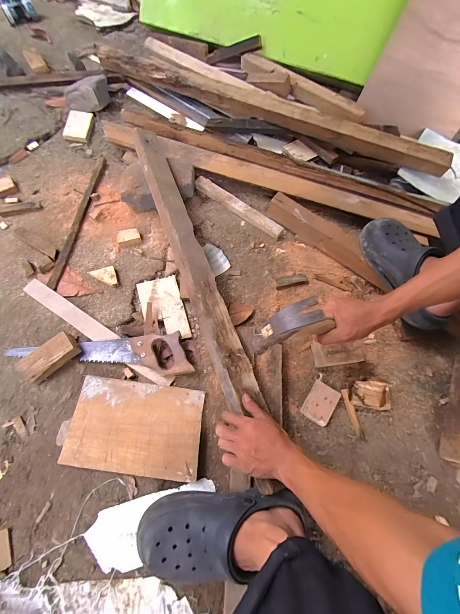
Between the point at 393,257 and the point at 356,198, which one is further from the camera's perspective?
the point at 356,198

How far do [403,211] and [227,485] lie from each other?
2.688 ft

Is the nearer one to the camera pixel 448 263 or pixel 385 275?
pixel 448 263

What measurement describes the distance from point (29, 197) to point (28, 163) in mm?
150

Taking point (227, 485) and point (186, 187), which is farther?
point (186, 187)

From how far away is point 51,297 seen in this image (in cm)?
63.8

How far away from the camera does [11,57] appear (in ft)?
3.01

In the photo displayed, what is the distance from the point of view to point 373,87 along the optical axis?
0.85 m

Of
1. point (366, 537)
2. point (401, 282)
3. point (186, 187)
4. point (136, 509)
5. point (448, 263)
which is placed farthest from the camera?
point (186, 187)

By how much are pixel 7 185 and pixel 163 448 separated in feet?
2.75

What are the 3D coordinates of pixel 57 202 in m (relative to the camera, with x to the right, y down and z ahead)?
(-0.498, -0.304, 0.763)

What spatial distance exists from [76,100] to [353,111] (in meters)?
0.91

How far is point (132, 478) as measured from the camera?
1.698 feet

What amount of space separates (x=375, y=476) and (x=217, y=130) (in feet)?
3.31

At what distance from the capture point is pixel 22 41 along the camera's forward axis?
105.6 centimetres

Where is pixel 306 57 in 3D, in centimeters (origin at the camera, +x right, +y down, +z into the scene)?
(30.1, -97.5, 103.1)

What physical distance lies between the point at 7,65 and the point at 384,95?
4.230ft

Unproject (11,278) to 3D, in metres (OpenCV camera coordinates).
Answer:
(-0.548, -0.072, 0.662)

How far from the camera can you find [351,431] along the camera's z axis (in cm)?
56.7

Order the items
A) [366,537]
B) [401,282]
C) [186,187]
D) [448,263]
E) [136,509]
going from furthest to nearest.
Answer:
[186,187], [401,282], [136,509], [448,263], [366,537]

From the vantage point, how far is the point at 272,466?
0.41m

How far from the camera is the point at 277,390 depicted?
55.6 cm

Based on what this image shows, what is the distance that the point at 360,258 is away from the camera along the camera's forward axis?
0.67 m
